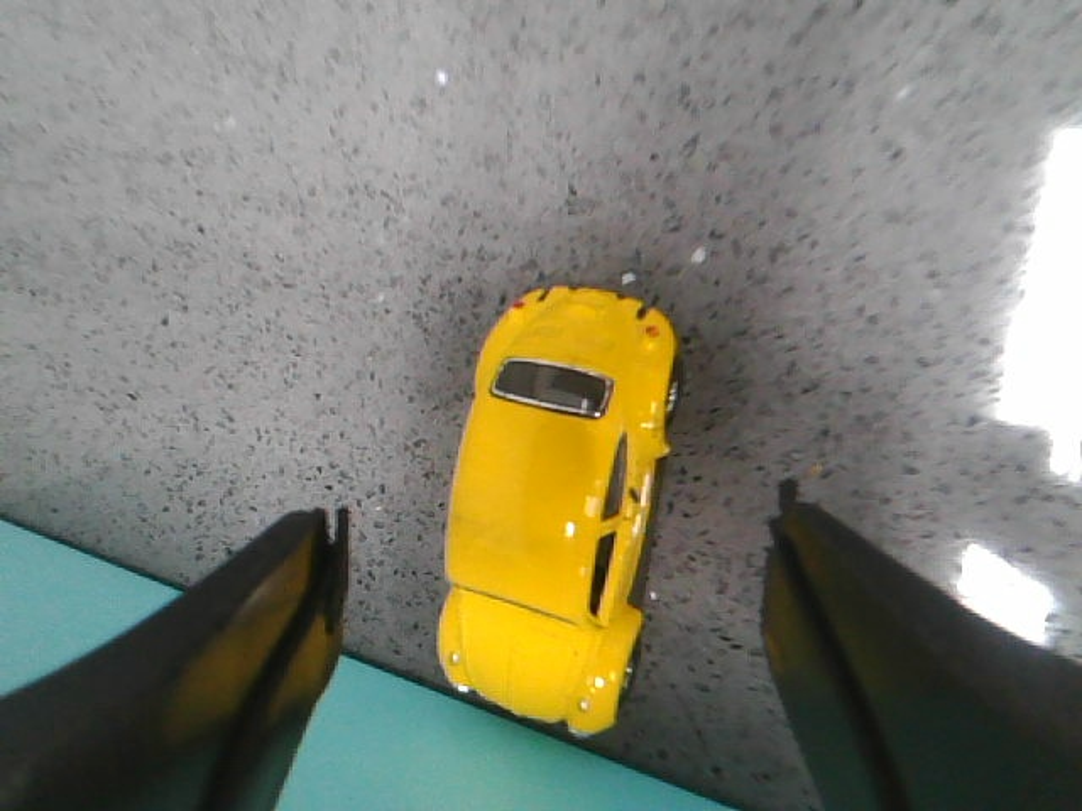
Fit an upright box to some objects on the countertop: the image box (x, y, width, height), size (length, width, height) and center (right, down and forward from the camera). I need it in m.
1. yellow toy car: [438, 287, 243, 448], [0.091, 0.043, 0.045], [0.006, 0.020, 0.190] m

